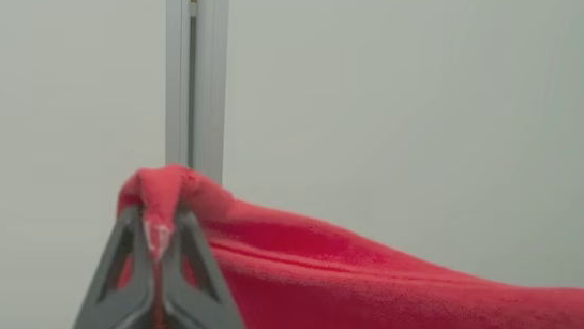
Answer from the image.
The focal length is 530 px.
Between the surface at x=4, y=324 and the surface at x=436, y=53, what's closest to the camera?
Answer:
The surface at x=4, y=324
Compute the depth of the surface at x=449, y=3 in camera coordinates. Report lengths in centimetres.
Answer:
78.0cm
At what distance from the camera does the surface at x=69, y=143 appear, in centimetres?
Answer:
57.8cm
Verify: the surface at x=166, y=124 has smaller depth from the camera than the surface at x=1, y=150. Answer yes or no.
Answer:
No
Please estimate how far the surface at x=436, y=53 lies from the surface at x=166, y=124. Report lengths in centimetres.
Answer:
39.2cm
